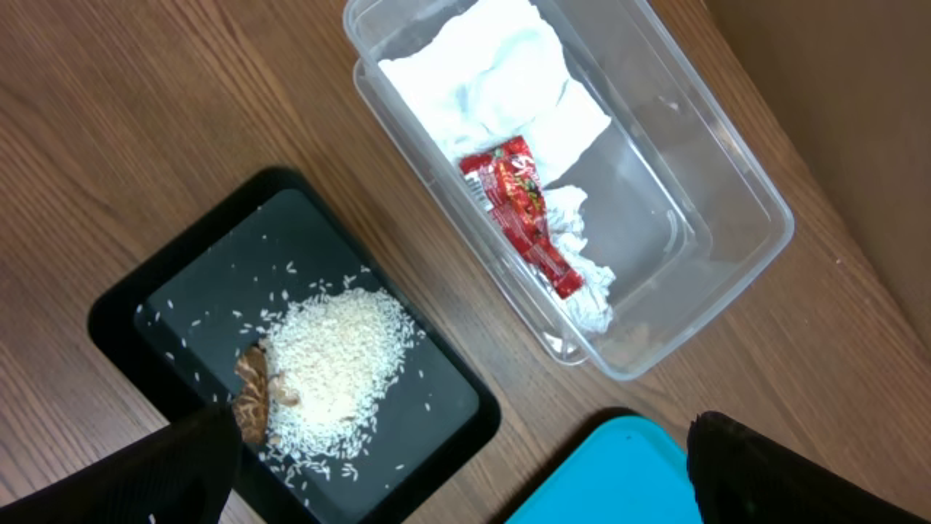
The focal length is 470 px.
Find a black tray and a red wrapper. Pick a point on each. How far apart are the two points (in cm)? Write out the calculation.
Black tray: at (272, 226), depth: about 38.3 cm
Red wrapper: at (499, 172), depth: about 37.7 cm
Offset across the image: about 18.9 cm
Depth offset = 38.3 - 37.7 = 0.6 cm
Distance = sqrt(offset across the image^2 + depth offset^2) = sqrt(18.9^2 + 0.6^2) = 18.9 cm
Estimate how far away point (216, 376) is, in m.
0.375
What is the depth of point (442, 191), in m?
0.407
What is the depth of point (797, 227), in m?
0.466
